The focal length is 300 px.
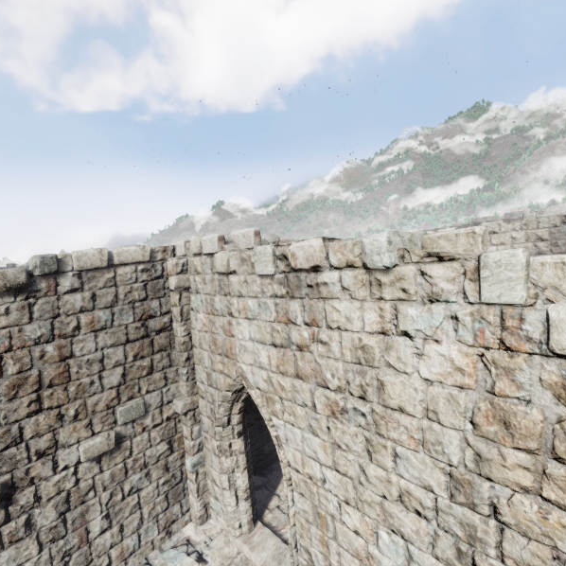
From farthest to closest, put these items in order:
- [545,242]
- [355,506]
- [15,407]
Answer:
[545,242]
[15,407]
[355,506]

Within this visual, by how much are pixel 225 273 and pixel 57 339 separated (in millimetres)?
3389

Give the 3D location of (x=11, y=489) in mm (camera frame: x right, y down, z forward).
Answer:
(-4721, 3600, 5319)

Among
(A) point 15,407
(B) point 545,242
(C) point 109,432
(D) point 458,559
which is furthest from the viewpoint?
(B) point 545,242

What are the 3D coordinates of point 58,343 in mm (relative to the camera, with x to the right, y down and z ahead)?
(-4212, 1126, 5690)

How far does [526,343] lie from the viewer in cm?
260

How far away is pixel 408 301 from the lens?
3.32m

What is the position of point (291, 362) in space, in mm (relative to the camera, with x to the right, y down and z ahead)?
(140, 1243, 4723)

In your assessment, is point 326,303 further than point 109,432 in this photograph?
No

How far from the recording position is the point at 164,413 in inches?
279

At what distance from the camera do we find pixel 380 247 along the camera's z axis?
132 inches

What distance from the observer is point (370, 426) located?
151 inches

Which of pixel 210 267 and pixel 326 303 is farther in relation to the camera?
pixel 210 267

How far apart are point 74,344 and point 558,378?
7141 millimetres

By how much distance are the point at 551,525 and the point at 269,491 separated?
729 cm

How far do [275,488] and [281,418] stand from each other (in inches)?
186

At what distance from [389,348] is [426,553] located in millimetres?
2410

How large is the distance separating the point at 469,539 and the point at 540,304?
2.56m

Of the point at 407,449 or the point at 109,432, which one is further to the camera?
the point at 109,432

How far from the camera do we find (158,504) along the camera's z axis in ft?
23.3

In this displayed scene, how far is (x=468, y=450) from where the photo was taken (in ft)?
9.87

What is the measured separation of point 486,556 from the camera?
3.06 metres

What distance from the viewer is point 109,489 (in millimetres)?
6379
